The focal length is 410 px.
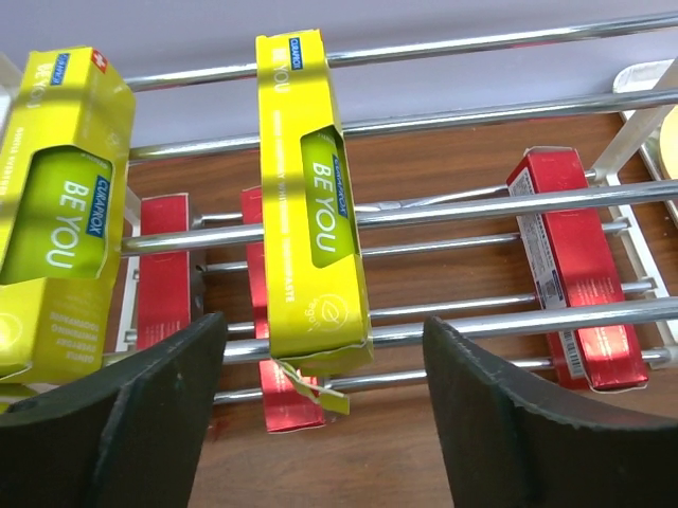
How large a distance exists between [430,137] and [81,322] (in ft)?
1.26

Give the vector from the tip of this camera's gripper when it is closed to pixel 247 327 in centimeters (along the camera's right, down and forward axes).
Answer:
(-7.6, 3.5, 20.3)

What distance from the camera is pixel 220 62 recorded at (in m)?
0.40

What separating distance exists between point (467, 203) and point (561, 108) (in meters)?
0.08

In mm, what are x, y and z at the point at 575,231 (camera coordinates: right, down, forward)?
(174, -20, 310)

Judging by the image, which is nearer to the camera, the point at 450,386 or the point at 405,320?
the point at 450,386

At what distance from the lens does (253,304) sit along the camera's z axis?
30.6cm

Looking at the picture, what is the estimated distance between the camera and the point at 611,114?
0.45 meters

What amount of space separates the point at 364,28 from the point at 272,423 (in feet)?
1.15

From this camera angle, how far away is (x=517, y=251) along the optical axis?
15.41 inches

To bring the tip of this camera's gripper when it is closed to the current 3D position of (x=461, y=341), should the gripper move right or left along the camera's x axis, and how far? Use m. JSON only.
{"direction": "right", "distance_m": 0.040}

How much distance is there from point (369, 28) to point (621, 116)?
0.29 m

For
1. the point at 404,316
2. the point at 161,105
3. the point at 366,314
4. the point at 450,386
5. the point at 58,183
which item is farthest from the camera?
the point at 161,105

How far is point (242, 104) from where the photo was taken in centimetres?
45.2

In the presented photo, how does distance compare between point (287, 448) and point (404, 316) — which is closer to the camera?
point (287, 448)

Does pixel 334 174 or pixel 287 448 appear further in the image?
pixel 287 448

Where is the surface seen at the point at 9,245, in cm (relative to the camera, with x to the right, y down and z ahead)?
(-12.9, -0.5, 15.7)

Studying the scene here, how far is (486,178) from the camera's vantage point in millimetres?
428

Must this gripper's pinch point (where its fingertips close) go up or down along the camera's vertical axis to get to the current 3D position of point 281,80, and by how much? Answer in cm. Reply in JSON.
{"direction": "up", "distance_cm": 10.6}

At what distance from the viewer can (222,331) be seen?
14.7cm

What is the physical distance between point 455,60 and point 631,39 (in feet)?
0.63

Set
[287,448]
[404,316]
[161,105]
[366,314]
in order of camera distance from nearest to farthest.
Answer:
[366,314] → [287,448] → [404,316] → [161,105]

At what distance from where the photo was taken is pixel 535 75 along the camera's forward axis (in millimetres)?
458

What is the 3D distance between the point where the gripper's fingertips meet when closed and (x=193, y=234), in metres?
0.09

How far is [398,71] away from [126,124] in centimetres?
30.4

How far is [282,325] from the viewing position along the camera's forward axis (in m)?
0.14

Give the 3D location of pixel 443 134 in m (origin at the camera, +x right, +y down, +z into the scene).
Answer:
(0.107, -0.135, 0.454)
